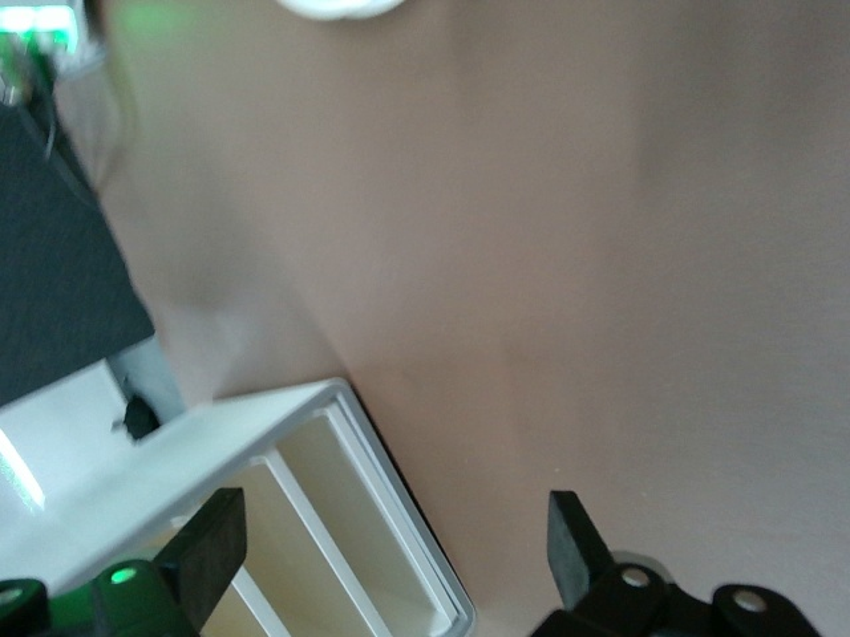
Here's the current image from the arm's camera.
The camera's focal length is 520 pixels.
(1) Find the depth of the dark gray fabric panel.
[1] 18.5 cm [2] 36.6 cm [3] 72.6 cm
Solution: [3] 72.6 cm
